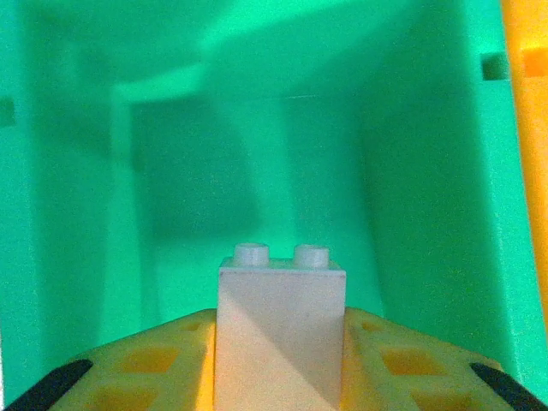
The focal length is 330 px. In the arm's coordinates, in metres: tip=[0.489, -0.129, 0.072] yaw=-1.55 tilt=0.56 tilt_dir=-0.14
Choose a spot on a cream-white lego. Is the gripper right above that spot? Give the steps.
Cream-white lego: pixel (280, 329)
Going straight down, the gripper lands at: (278, 327)
Gap right in the picture ≈ -0.001 m
Gap up in the picture ≈ 0.003 m
Picture right, in the arm's axes = (cos(yaw), sin(yaw)) = (cos(-1.55), sin(-1.55)) = (0.021, -1.000)
Picture up, in the arm's axes = (-sin(yaw), cos(yaw)) = (1.000, 0.021)
Move = gap right · picture right + gap up · picture up = -0.001 · (0.021, -1.000) + 0.003 · (1.000, 0.021) = (0.003, 0.001) m
Target = tip + move = (0.489, -0.129) + (0.003, 0.001) = (0.492, -0.128) m
Length of the move = √(0.003² + 0.001²) = 0.003 m
Lined up (within 0.02 m)? 0.003 < 0.02, so yes
